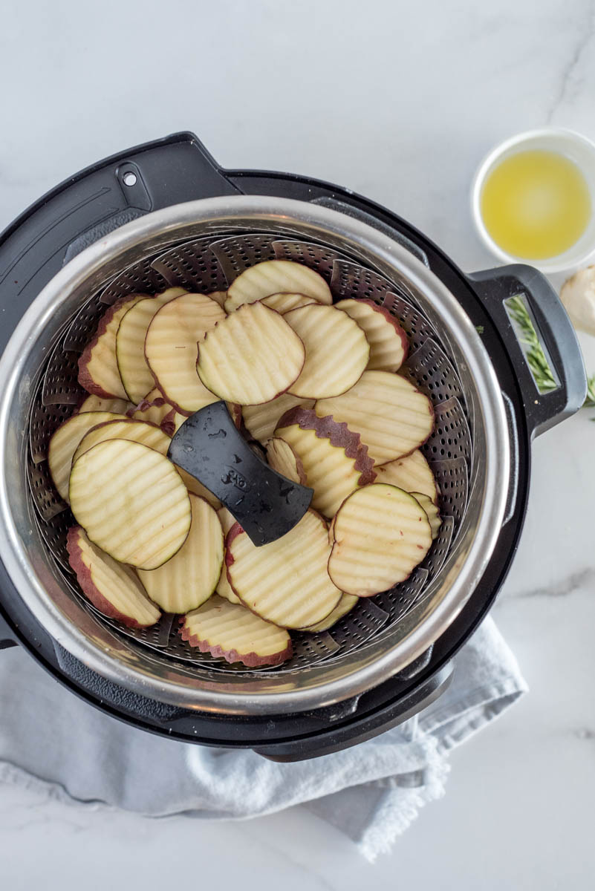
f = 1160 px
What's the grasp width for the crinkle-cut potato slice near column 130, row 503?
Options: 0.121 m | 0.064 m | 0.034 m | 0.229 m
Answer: 0.064 m
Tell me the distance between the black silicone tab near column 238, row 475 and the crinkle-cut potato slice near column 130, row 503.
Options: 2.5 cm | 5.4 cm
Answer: 5.4 cm
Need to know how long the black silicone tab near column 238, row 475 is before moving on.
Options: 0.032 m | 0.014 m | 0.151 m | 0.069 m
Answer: 0.069 m
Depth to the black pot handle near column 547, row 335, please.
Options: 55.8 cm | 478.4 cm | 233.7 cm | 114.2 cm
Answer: 55.8 cm
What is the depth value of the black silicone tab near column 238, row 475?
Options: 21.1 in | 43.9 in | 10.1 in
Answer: 21.1 in
